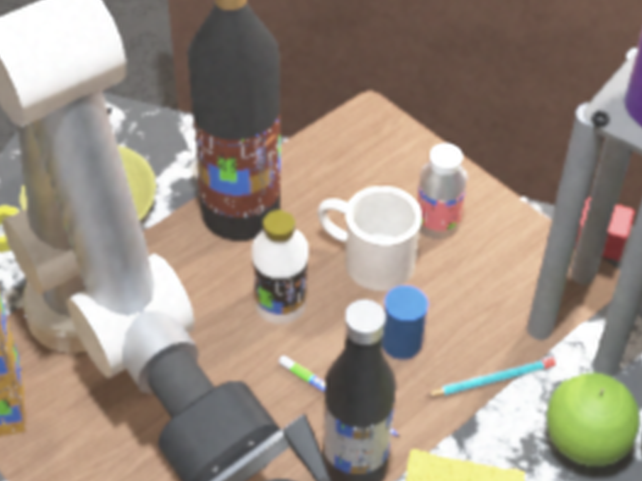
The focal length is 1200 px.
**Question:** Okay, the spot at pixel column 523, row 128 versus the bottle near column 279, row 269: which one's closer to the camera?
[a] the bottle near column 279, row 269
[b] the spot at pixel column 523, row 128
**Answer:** a

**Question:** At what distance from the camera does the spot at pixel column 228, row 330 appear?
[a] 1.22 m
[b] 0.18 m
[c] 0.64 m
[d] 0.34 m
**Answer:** a

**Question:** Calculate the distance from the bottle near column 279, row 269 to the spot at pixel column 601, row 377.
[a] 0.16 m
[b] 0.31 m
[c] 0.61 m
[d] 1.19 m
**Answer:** b

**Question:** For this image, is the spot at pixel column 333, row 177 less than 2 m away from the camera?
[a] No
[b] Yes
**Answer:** b

